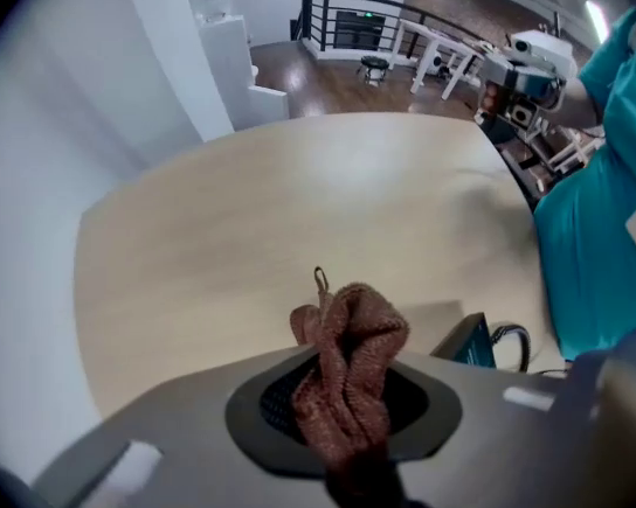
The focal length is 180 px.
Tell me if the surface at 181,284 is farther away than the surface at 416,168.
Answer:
No.
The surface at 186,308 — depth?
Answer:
19.2 centimeters.
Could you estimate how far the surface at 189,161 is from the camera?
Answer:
24.6 centimeters.
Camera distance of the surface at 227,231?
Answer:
21.8 centimeters.
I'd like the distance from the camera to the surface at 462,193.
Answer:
23.6 centimeters.
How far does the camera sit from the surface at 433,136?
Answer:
26.5 centimeters.
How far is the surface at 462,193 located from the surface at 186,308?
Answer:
44.5 centimeters.
